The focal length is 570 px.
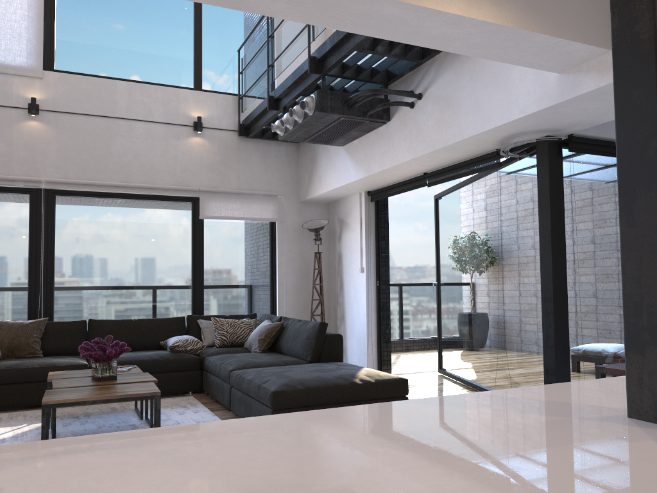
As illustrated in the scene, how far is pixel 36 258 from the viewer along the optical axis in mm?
5903

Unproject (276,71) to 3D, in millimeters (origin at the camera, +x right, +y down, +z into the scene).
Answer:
(-519, -1844, 5714)

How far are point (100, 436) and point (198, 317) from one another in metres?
5.13

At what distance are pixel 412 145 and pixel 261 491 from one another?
4307mm

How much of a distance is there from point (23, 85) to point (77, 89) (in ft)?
1.68

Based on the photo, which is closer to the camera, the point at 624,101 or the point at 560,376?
the point at 624,101

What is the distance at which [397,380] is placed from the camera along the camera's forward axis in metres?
3.89

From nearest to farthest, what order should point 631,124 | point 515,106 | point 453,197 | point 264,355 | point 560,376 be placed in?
point 631,124 → point 515,106 → point 560,376 → point 264,355 → point 453,197

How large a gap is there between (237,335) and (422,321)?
13.5ft

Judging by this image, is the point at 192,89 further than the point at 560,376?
Yes

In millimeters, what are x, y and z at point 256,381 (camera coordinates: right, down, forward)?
(-486, 858, 3864)

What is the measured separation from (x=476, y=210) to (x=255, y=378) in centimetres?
276

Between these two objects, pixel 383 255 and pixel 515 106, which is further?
pixel 383 255

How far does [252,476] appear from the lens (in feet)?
2.66

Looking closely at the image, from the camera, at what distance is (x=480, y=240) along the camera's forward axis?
536cm

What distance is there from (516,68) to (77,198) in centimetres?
467

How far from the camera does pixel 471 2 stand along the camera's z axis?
105 inches

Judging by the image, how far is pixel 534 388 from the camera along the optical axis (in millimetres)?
1472

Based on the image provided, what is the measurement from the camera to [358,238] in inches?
256

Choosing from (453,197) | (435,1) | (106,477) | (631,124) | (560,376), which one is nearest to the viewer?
(106,477)

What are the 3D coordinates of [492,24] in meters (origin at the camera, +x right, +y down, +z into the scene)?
(0.79, -1.10, 2.72)

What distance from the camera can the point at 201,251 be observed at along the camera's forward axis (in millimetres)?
6637

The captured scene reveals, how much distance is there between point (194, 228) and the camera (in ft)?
21.8
